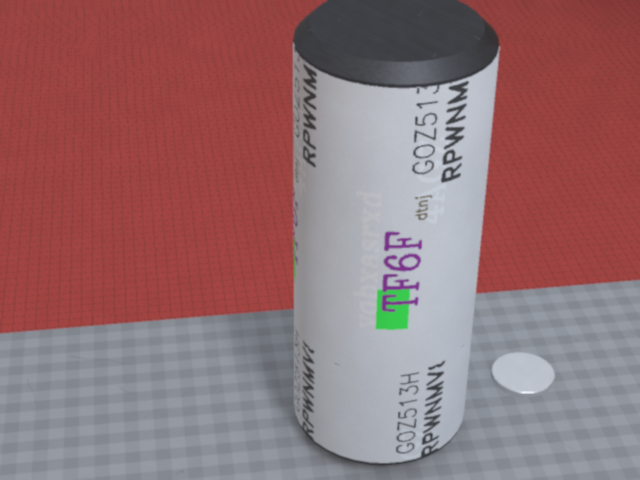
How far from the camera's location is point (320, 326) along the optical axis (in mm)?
355

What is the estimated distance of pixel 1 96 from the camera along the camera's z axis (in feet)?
6.393

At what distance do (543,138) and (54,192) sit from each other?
27.88 inches

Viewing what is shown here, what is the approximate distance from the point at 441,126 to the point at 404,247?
0.036 meters

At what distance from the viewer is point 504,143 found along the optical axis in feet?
6.043

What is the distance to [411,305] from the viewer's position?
1.122ft

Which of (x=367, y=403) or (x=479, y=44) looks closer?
(x=479, y=44)

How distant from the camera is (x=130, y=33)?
2.141 m

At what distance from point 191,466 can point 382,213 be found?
0.107 metres

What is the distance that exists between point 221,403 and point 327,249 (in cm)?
8.8

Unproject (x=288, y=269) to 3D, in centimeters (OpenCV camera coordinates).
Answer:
(-3.9, 3.7, 157.6)

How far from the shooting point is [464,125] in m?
0.317

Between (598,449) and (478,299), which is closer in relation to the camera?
(598,449)

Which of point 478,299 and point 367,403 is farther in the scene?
point 478,299

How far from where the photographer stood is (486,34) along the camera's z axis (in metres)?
0.320

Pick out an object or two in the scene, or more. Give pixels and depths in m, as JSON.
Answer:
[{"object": "can", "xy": [388, 220], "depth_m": 0.326}]

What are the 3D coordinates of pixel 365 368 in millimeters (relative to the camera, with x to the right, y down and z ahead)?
(13, 36, 355)

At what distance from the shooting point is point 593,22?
7.199ft
